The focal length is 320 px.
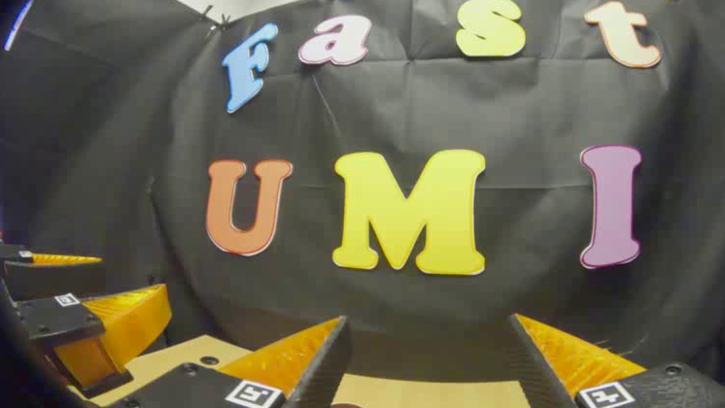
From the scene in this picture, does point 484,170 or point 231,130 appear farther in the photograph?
point 231,130

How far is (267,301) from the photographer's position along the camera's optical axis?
74.8cm

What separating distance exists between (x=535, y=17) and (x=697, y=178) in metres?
0.677

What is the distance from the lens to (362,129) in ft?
2.460

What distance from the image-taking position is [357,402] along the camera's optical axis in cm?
55.4

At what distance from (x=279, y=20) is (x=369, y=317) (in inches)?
43.41

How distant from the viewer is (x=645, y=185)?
0.482 m

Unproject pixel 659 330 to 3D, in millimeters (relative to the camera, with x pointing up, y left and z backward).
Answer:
(-387, -688, -433)

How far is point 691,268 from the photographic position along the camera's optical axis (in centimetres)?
41.0

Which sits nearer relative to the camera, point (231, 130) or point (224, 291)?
point (224, 291)

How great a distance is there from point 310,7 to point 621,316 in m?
1.398

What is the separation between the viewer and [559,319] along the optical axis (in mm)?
542

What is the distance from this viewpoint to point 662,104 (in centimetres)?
45.8

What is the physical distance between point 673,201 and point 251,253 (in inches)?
42.26

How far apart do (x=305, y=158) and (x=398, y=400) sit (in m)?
0.695

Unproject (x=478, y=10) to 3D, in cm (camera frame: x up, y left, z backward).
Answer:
(63.2, -29.8, -68.1)

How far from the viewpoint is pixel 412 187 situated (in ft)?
2.265

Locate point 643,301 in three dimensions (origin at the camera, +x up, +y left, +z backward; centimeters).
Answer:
(-28.3, -62.6, -46.6)

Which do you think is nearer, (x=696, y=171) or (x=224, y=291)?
(x=696, y=171)

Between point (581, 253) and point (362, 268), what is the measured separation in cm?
49.0

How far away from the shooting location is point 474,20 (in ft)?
2.241
